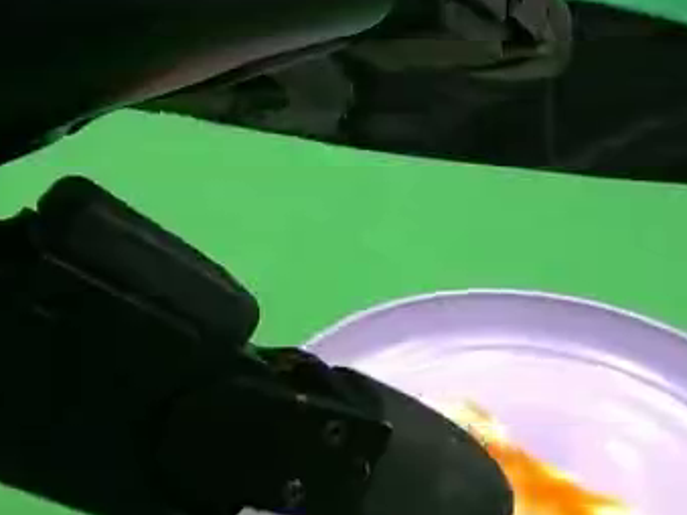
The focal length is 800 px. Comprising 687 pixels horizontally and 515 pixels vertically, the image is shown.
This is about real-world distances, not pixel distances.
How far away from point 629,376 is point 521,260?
12.1cm

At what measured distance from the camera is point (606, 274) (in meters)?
0.413

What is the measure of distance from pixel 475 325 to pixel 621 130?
2.302 ft

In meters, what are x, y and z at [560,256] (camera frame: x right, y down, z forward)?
(0.119, -0.001, 0.430)

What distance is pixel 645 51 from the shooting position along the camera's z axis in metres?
0.905

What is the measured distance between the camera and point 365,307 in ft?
1.211

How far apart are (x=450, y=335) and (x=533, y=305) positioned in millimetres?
38

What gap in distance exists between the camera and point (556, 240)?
0.449 metres

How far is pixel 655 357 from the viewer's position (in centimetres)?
31.1

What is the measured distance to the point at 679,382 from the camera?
0.304 meters

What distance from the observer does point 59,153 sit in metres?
0.514

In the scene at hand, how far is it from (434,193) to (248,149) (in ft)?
0.435

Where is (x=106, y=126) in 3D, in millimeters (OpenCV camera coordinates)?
(-162, -91, 564)

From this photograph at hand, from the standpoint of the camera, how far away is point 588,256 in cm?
43.2

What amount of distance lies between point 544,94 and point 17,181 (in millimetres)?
661

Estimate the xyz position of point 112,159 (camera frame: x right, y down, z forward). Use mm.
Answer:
(-143, -62, 510)

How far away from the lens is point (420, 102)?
3.206 ft
